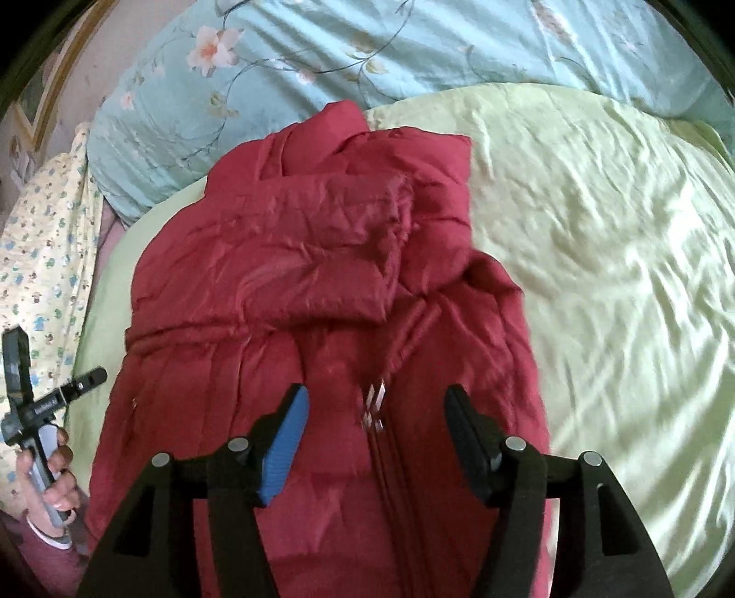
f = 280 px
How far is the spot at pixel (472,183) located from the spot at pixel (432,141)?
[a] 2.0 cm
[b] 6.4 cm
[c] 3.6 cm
[b]
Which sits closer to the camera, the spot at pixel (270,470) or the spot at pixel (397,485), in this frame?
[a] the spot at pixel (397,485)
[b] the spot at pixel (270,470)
[b]
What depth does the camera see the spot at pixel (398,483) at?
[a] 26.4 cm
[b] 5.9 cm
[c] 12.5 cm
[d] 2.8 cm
[c]
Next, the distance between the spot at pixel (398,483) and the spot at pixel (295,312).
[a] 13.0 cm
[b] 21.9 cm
[a]
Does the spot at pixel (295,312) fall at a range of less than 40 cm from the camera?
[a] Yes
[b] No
[a]
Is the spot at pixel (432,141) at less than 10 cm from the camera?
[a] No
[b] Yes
[a]
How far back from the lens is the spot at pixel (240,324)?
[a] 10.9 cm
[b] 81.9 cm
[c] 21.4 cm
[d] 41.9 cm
[c]
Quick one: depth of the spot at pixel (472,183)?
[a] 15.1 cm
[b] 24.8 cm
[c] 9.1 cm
[b]
